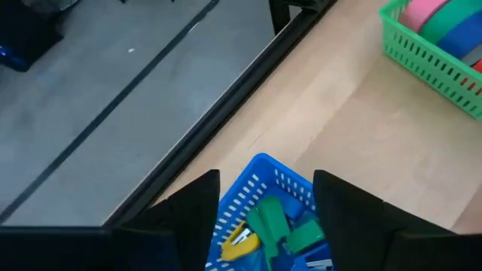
which way to nudge the arm for the tape rolls at (433, 11), left or right
right
At what distance from the camera does the tape rolls at (433, 11) appear, in cm?
22.9
